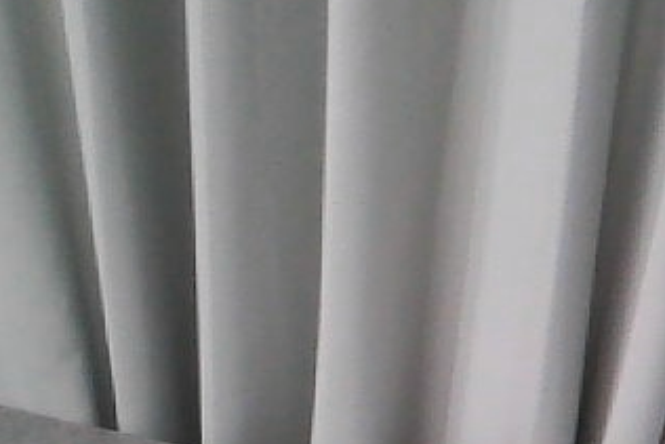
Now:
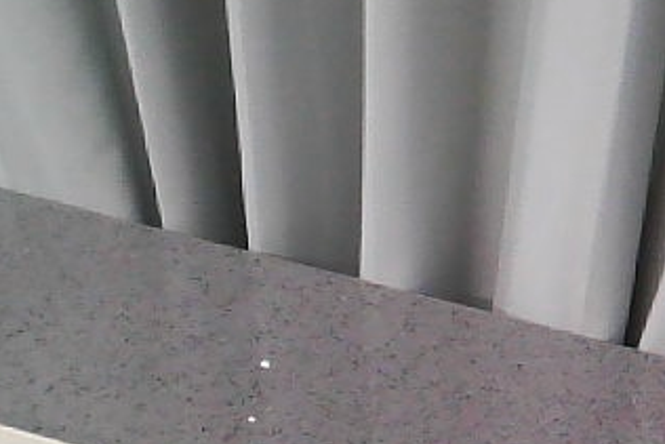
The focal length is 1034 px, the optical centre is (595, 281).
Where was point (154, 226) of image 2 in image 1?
[111, 429]
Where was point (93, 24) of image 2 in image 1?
[69, 241]
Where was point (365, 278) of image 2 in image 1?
out of view
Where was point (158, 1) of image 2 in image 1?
[134, 220]
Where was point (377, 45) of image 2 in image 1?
[337, 256]
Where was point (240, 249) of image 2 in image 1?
out of view
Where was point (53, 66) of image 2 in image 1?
[28, 280]
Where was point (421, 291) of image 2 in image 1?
out of view
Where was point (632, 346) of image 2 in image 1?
out of view
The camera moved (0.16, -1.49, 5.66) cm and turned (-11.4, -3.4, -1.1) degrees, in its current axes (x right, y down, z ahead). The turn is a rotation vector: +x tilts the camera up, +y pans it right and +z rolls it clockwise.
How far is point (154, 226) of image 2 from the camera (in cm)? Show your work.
Same point in image 1: (111, 429)
Lens distortion: small
Without the rotation = (111, 429) rotated by (11.4, 3.4, 1.1) degrees = (187, 213)
Parallax in x = 187 − 154 = 33 px
Pixels from centre = 187 − 595 = -408 px
Depth = (focal length × move right − pixels from centre × move ahead) / parallax = (1034 × 0.16 − (-408) × 5.66) / 33 = (165.44 − (-2309.28)) / 33 = 2474.72 / 33 = 75.0 cm
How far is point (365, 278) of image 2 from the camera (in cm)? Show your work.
Same point in image 1: out of view, so can't triangulate
Depth by eye ≈ 71.2 cm
